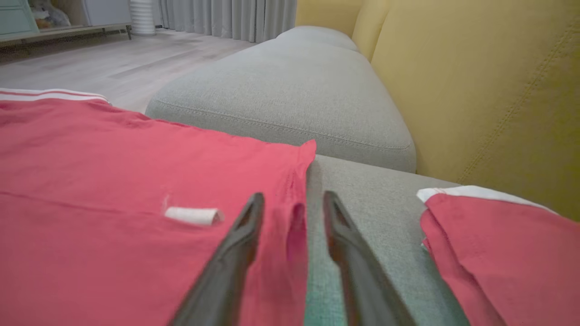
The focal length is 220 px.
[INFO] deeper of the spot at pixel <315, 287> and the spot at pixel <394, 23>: the spot at pixel <394, 23>
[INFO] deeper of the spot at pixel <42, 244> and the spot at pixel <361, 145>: the spot at pixel <361, 145>
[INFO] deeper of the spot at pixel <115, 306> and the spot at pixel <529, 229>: the spot at pixel <529, 229>
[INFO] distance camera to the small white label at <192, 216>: 14.0 centimeters
